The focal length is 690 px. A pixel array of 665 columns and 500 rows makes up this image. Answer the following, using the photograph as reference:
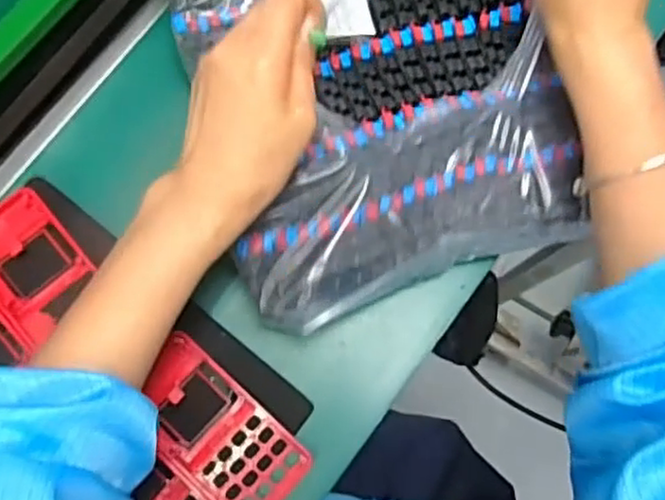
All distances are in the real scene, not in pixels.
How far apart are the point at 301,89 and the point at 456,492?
1.240ft

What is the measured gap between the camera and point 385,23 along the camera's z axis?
45.9 cm

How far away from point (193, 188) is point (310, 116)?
74mm

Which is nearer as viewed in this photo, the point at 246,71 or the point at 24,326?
the point at 246,71

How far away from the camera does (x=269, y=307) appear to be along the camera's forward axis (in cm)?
40.7

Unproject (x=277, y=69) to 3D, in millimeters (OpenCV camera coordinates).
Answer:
(-28, -92, 355)

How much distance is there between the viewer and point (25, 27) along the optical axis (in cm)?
38.5

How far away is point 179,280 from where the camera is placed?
1.138 feet

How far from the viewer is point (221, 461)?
42.9cm

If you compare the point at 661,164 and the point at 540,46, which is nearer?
the point at 661,164

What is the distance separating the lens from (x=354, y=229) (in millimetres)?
422

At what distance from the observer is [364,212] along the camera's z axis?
43.0 centimetres

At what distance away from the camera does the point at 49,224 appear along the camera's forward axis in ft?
1.483

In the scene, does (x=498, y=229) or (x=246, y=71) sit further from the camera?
(x=498, y=229)

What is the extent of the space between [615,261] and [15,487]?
32.2 cm

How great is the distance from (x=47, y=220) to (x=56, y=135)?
0.218 feet

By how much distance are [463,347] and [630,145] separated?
318mm

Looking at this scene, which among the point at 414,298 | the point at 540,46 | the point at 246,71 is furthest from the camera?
the point at 414,298

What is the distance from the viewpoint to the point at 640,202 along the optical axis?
0.376 m

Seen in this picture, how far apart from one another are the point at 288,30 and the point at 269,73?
0.026 metres

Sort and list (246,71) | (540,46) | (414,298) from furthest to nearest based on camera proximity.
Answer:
(414,298), (540,46), (246,71)

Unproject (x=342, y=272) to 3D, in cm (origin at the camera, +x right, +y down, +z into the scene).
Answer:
(0.6, 1.4, 41.5)

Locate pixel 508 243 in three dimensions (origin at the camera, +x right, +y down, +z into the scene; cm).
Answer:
(11.0, -0.4, 43.4)
